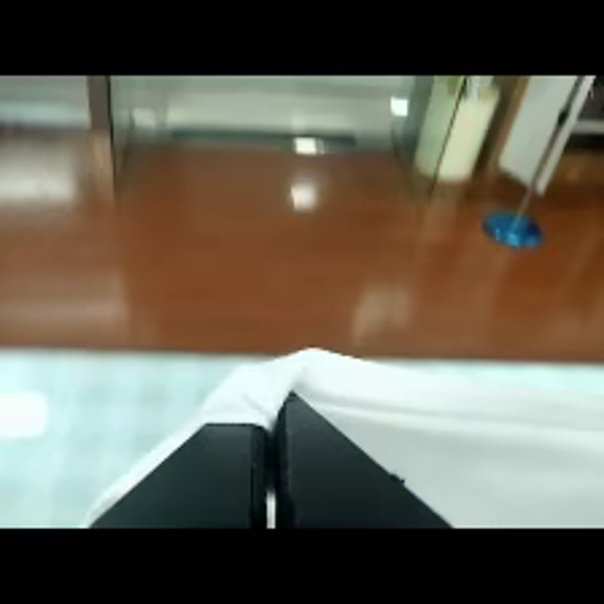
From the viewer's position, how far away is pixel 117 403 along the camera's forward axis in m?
0.855

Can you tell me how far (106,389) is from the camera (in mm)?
871

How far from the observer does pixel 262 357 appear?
94.3cm

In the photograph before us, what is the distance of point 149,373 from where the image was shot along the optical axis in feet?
2.950

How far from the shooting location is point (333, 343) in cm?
97.9
